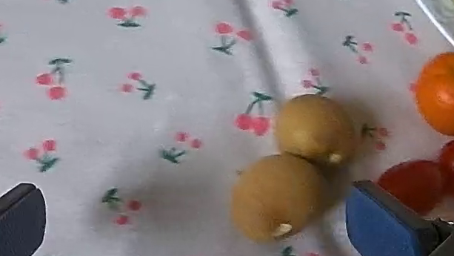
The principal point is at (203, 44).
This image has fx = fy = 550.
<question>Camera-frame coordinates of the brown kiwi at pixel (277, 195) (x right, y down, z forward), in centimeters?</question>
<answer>(2.4, 4.2, 16.2)</answer>
